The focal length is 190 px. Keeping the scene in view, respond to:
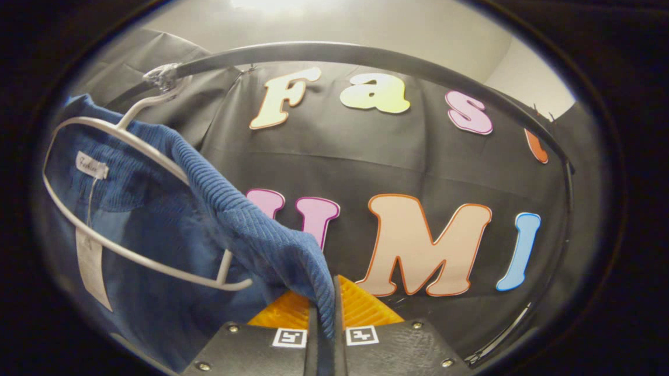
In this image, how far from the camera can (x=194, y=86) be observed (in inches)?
21.51

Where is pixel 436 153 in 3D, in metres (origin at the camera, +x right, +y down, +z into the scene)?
(0.301, -0.119, 0.481)

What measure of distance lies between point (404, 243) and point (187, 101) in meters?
0.989

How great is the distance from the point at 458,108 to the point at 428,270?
0.645 m

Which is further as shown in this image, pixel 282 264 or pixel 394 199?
pixel 394 199

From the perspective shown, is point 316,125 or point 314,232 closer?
point 314,232

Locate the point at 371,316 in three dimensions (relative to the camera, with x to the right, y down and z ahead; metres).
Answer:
(0.020, 0.072, 0.071)

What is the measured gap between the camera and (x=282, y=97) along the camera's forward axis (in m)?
0.650

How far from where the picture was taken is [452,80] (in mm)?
592

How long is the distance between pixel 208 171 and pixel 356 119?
532 millimetres

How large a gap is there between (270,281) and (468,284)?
21.54 inches

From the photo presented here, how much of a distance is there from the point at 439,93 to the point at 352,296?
2.655ft

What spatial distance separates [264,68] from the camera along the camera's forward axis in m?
0.810

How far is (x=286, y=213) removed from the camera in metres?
0.489

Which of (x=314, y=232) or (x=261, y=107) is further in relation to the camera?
(x=261, y=107)

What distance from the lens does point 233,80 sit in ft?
2.542

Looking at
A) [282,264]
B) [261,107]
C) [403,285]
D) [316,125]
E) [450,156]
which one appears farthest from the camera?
[261,107]

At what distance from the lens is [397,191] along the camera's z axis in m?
0.450

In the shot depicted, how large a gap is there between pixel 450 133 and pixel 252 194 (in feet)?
2.192

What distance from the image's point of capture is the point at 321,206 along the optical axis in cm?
46.8

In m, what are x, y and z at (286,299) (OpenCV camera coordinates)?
(-0.028, 0.075, 0.090)

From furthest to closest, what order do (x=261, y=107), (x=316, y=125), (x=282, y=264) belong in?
(x=261, y=107)
(x=316, y=125)
(x=282, y=264)

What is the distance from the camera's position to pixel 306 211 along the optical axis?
0.474 metres
